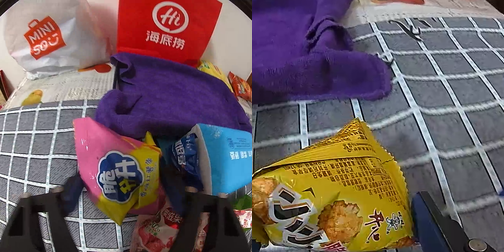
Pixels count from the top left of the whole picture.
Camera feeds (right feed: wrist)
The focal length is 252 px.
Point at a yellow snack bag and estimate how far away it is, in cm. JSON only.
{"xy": [333, 199], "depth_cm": 8.4}
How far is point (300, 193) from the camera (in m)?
0.081
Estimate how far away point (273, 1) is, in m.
0.316
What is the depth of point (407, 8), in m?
0.311
